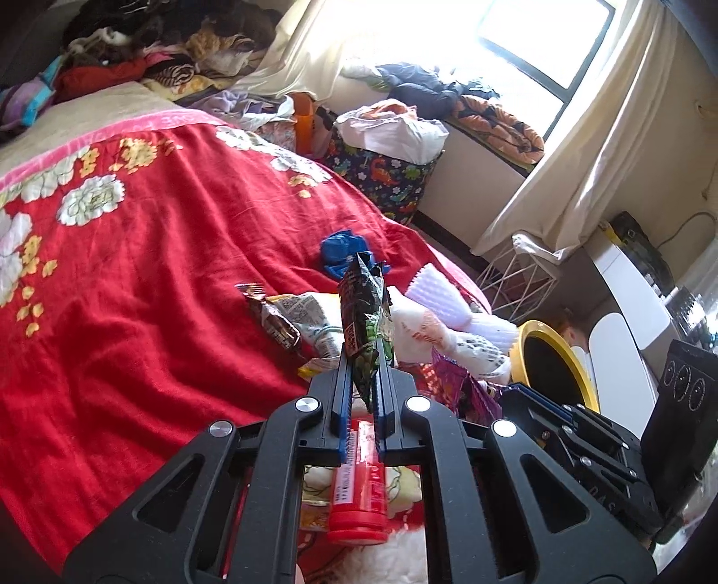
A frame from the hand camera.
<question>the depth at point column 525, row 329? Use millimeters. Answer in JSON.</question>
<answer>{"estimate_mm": 369}</answer>
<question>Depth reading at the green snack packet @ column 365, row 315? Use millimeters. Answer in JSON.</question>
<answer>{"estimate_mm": 112}</answer>
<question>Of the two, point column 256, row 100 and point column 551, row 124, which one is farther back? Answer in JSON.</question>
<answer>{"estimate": "point column 551, row 124"}</answer>
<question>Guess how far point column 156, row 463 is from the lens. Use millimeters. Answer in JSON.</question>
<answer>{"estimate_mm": 110}</answer>
